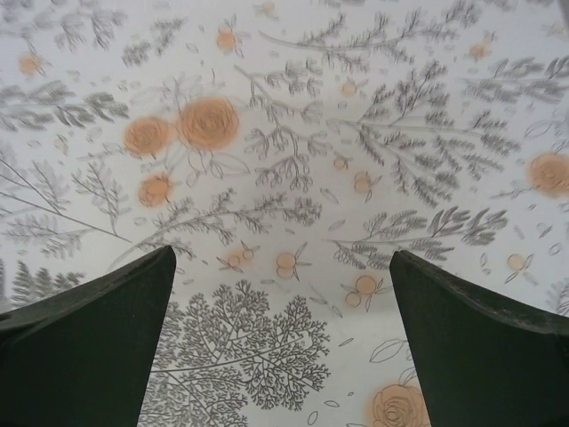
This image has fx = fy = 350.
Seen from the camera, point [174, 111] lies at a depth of 23.2 cm.
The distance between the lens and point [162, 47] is 24.6 cm.
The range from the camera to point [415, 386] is 18.6 cm.
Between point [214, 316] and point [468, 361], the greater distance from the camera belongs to point [214, 316].
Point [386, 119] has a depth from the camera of 23.0 cm.
